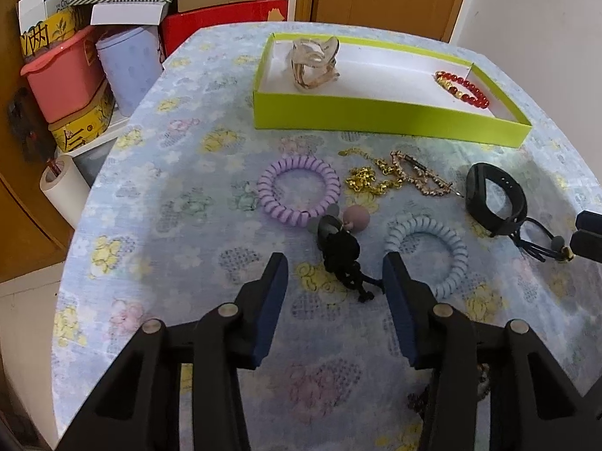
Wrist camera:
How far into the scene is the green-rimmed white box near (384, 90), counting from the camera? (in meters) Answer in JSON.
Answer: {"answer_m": 0.265}
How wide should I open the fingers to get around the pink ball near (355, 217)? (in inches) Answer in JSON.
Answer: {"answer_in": 0.6}
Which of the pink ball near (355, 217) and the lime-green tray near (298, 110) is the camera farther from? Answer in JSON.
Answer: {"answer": "lime-green tray"}
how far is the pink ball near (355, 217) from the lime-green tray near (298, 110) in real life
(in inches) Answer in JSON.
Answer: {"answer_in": 3.7}
